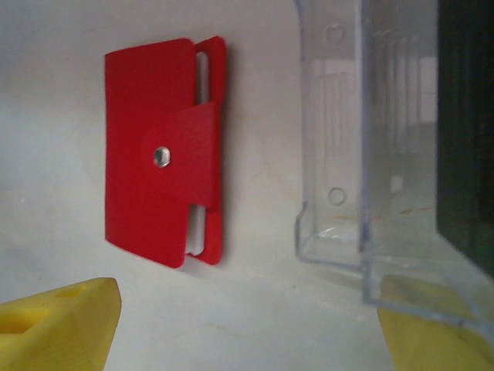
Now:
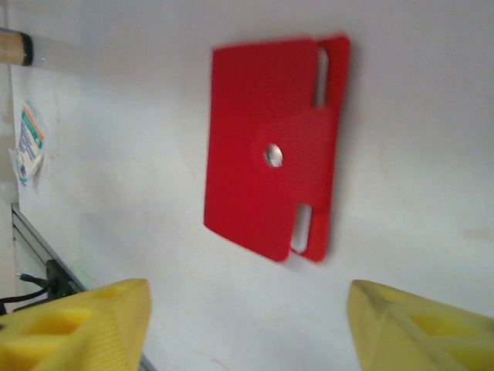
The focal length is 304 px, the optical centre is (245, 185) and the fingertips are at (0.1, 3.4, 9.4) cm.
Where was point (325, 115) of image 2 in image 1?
[206, 111]
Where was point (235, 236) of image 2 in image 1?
[135, 248]
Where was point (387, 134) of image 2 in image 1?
[267, 128]
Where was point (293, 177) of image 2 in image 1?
[183, 177]
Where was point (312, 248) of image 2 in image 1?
[209, 250]
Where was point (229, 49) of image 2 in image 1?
[118, 52]
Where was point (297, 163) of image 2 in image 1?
[185, 162]
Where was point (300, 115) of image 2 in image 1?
[184, 113]
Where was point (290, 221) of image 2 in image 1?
[183, 224]
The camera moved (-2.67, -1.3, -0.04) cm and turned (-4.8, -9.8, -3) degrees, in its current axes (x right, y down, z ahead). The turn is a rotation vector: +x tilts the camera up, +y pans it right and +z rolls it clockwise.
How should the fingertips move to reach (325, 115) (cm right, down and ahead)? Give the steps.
In image 1: (206, 111)
Lens distortion: small
With the camera's turn undone = (206, 111) rotated by (4.8, 9.8, 3) degrees = (263, 83)
Disparity in x = 263 - 325 = -62 px
Pixels from centre = 263 - 245 = 18 px
Depth = (focal length * move right - pixels from centre * move ahead) / disparity = (304 * (-2.67) - 18 * (-0.04)) / (-62) = (-811.68 - (-0.72)) / (-62) = -810.96 / (-62) = 13.1 cm
Right of the camera = (x - centre x) * depth / focal length = (325 - 245) * 13.1 / 304 = 3.4 cm
Down from the camera = (y - centre y) * depth / focal length = (115 - 185) * 13.1 / 304 = -3.0 cm
From the fingertips = (right, down, depth) - fingertips = (3.4, -3.0, 13.1) - (0.1, 3.4, 9.4) = (3.3, -6.4, 3.7) cm
Between the fingers? no
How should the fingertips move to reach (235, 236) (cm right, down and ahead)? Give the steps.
In image 1: (135, 248)
Lens distortion: small
With the camera's turn undone = (135, 248) rotated by (4.8, 9.8, 3) degrees = (190, 215)
Disparity in x = 190 - 235 = -45 px
Pixels from centre = 190 - 245 = -55 px
Depth = (focal length * move right - pixels from centre * move ahead) / disparity = (304 * (-2.67) - (-55) * (-0.04)) / (-45) = (-811.68 - 2.2) / (-45) = -813.88 / (-45) = 18.1 cm
Right of the camera = (x - centre x) * depth / focal length = (235 - 245) * 18.1 / 304 = -0.6 cm
Down from the camera = (y - centre y) * depth / focal length = (236 - 185) * 18.1 / 304 = 3.0 cm
From the fingertips = (right, down, depth) - fingertips = (-0.6, 3.0, 18.1) - (0.1, 3.4, 9.4) = (-0.7, -0.4, 8.7) cm
Between the fingers? no
